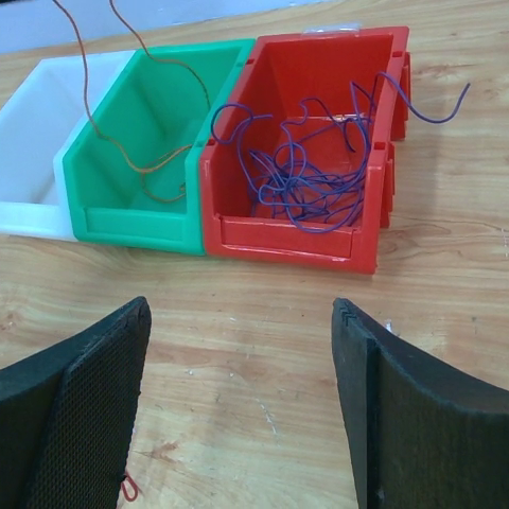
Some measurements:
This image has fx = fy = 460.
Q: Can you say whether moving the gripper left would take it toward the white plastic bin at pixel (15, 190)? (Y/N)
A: Y
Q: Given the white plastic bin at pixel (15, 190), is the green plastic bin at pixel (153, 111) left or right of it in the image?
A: right
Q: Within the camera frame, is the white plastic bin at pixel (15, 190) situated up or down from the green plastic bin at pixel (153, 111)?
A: down
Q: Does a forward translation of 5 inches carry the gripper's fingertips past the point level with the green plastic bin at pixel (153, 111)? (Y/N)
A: N
